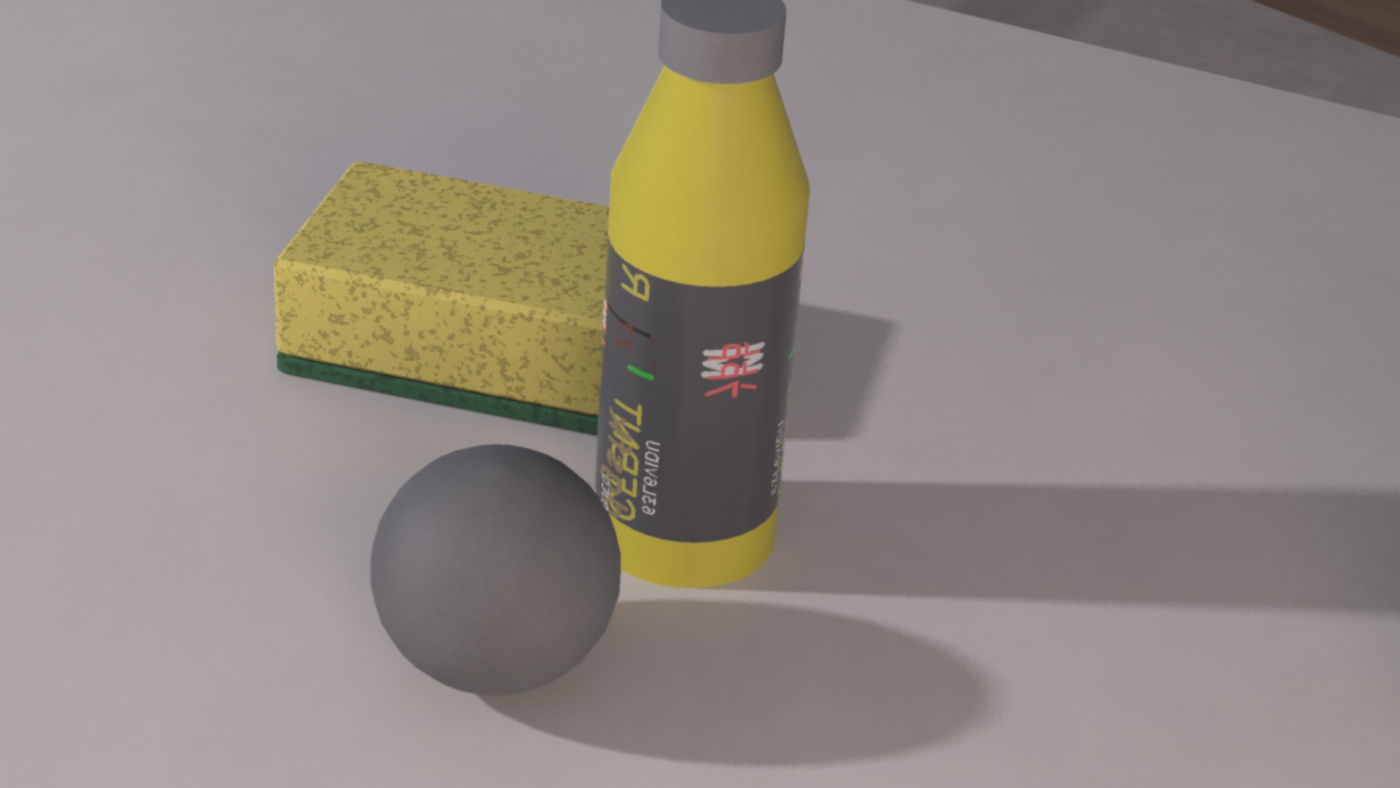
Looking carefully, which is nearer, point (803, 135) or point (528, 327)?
point (528, 327)

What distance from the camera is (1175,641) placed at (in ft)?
2.206

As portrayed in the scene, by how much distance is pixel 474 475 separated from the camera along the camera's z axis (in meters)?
0.610

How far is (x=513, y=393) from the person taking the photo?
73.2 cm

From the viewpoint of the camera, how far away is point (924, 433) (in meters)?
0.746

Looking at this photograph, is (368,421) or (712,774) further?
(368,421)

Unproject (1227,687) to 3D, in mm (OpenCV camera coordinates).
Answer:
(135, 75, 658)

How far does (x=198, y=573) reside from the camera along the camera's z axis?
0.670m

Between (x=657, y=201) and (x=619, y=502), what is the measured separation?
0.300ft

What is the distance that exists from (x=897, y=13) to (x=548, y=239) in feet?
0.925

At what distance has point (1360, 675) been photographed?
66.6 centimetres

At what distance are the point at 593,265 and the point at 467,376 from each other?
48 millimetres

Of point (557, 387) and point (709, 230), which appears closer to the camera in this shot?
point (709, 230)

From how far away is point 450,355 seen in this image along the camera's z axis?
0.731 meters

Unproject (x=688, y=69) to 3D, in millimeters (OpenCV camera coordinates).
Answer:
(-3, -77, 608)

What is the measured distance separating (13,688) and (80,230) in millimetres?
222

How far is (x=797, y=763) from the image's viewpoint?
623mm
